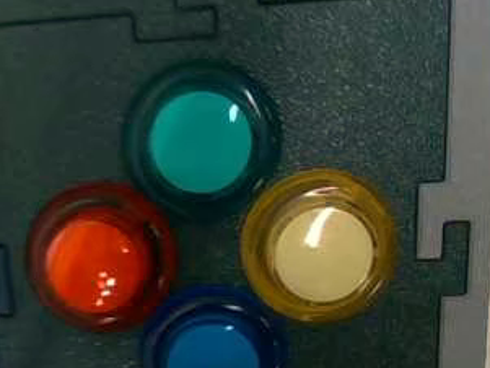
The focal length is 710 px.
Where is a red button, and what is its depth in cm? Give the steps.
Location: (101, 240)
Opposite edges: (28, 256), (175, 256)
Apparent size = 175 - 28 = 147 px
Physical size: about 3.1 cm
Depth = focal length * physical size / apparent size = 710 * 3.1 / 147 = 15.0 cm
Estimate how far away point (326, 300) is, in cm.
14.4
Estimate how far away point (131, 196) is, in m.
0.147
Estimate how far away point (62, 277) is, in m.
0.146
